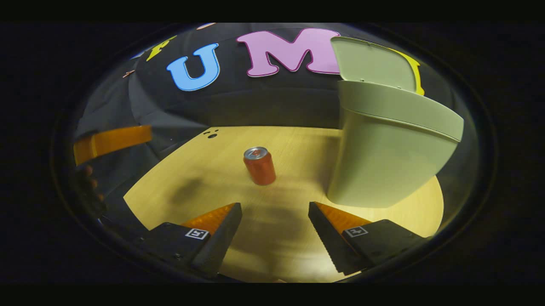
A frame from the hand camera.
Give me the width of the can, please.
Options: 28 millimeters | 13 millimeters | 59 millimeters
59 millimeters
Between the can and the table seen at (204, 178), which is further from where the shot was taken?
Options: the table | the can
the table
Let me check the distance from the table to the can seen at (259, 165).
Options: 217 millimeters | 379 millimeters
217 millimeters
